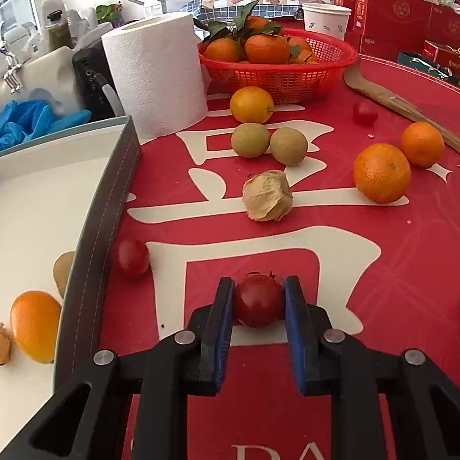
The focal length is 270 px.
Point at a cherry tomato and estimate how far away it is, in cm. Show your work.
Position in the image: (258, 295)
Opposite edges: (259, 273), (259, 328)
Apparent size = 328 - 273 = 55 px
Physical size ≈ 2.3 cm
Distance = focal length * physical size / apparent size = 270 * 2.3 / 55 = 11.3 cm
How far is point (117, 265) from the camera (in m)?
0.123
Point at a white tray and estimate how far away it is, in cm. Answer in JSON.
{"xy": [33, 201], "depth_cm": 17.3}
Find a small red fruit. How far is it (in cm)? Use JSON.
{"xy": [365, 112], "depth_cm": 21.1}
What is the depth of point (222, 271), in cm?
13.7
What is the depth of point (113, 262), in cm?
12.4
